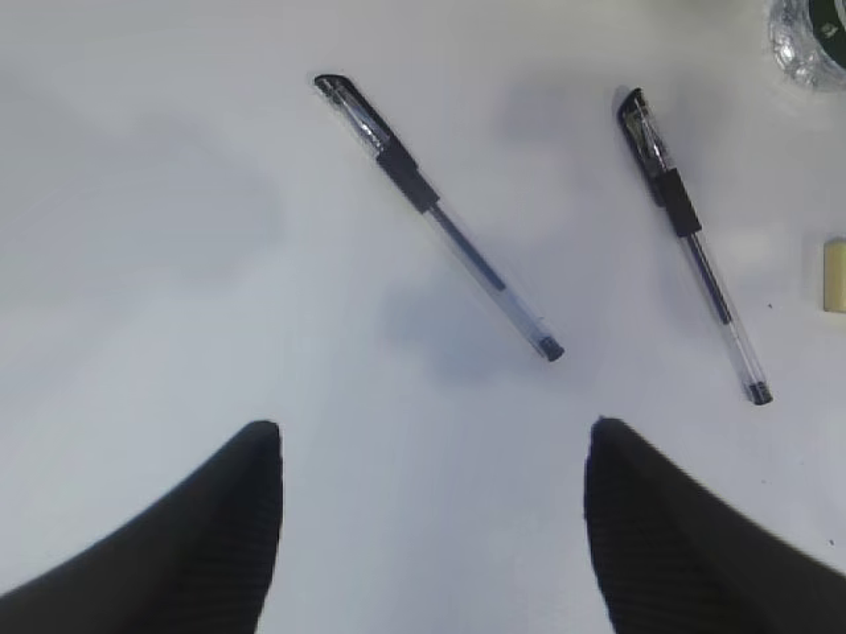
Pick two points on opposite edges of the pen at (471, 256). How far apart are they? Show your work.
True size ≈ 15.0 cm
Edge pixels: (326, 74), (555, 360)
Size in pixels = sqrt((555 - 326)^2 + (360 - 74)^2) = 366 px
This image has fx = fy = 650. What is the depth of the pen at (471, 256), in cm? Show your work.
Distance from the camera = focal length * true size / size in pixels = 650 * 15.0 / 366 = 26.6 cm
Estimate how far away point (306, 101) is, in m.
0.26
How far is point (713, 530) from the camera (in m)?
0.08
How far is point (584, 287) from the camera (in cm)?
28.3
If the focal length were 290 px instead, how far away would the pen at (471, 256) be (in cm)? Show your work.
Distance from the camera = focal length * true size / size in pixels = 290 * 15.0 / 366 = 11.9 cm
